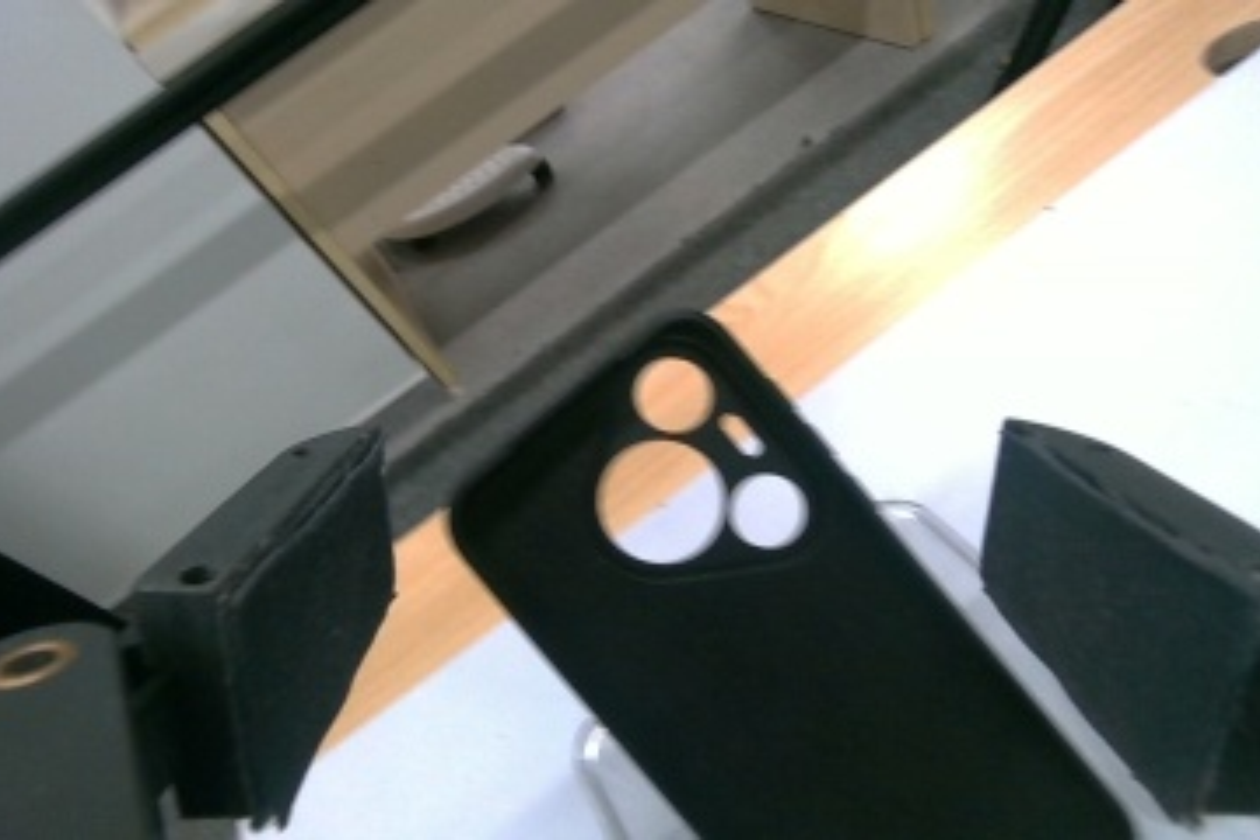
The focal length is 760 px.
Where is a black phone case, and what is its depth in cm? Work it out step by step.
Location: (796, 687)
Edge pixels: (654, 779), (915, 561)
Span in the image = √((915 − 654)² + (779 − 561)²) = 340 px
Real span ≈ 7.9 cm
Depth = focal length × real span / span in the image = 760 × 7.9 / 340 = 17.7 cm
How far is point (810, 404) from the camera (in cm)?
30.4
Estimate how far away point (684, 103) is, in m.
1.771
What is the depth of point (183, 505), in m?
1.326
